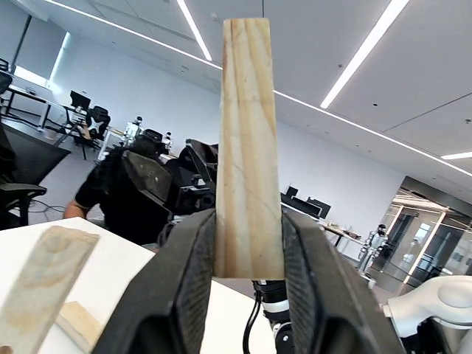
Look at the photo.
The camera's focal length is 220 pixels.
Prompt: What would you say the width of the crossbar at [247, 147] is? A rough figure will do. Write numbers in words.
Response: twenty-six millimetres

